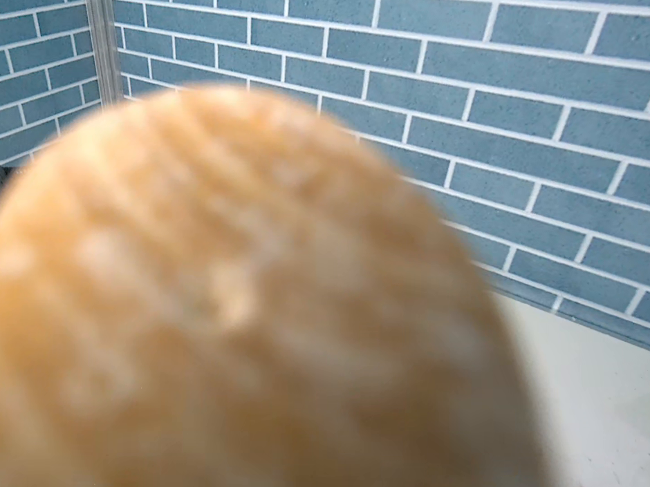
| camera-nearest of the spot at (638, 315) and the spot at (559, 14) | The spot at (559, 14) |
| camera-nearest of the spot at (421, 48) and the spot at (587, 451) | The spot at (587, 451) |
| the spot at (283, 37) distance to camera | 66.7 cm |
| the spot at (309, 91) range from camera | 68.4 cm |
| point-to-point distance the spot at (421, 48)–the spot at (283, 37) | 19.2 cm |
